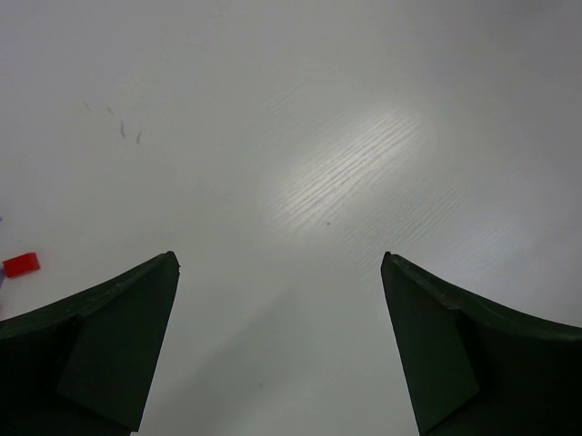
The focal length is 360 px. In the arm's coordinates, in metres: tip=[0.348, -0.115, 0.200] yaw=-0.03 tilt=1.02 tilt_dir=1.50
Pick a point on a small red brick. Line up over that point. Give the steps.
Small red brick: at (25, 263)
Spot straight below the gripper: (273, 267)
Error right in the picture ≈ -0.221 m
Error up in the picture ≈ 0.004 m
Picture right, in the arm's axes = (cos(yaw), sin(yaw)) = (cos(-0.03), sin(-0.03)) = (1.000, -0.030)
Picture up, in the arm's axes = (-sin(yaw), cos(yaw)) = (0.030, 1.000)
Move = error right * picture right + error up * picture up = -0.221 * (1.000, -0.030) + 0.004 * (0.030, 1.000) = (-0.221, 0.011) m
Target = tip + move = (0.348, -0.115) + (-0.221, 0.011) = (0.127, -0.104) m
Length of the move = sqrt((-0.221)^2 + 0.011^2) = 0.221 m
Lined up before moving (within 0.02 m)? 0.221 >= 0.02, so no
